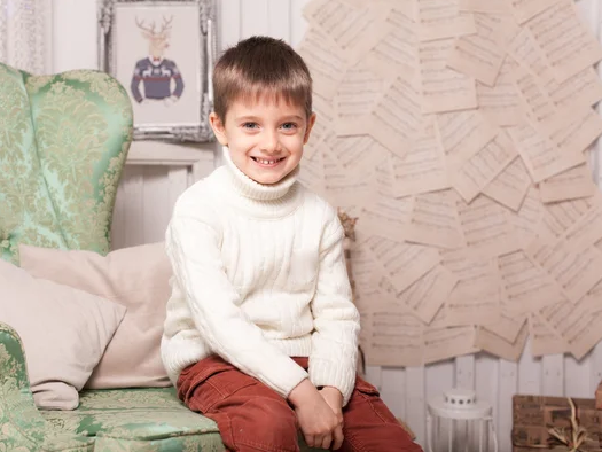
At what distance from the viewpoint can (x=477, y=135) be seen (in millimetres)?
2658

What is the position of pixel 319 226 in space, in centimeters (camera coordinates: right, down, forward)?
(4, 0, 177)

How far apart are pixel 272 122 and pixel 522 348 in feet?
4.78

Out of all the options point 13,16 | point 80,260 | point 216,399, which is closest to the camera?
point 216,399

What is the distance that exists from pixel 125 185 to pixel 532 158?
50.4 inches

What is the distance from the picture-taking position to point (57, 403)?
163 centimetres

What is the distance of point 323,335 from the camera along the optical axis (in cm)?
171

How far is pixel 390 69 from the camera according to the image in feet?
8.63

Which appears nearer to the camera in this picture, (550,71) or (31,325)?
(31,325)

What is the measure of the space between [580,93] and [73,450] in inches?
76.0

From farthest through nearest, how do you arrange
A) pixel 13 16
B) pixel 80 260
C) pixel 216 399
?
pixel 13 16 > pixel 80 260 > pixel 216 399

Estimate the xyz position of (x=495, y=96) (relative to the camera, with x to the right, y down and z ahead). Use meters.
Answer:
(0.61, -0.40, 2.66)

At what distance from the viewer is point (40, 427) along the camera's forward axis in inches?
57.1

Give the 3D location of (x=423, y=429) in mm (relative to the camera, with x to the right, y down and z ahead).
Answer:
(394, 653, 2744)

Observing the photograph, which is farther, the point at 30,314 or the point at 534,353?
the point at 534,353

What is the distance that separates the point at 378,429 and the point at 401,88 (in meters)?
1.33

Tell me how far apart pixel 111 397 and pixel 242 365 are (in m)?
0.38

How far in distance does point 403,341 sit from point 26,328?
132cm

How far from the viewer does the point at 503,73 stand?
2.66 m

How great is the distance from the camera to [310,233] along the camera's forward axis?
5.75 feet

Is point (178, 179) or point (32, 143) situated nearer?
point (32, 143)

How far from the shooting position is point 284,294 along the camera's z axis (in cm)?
174

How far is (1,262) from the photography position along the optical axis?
1858 millimetres
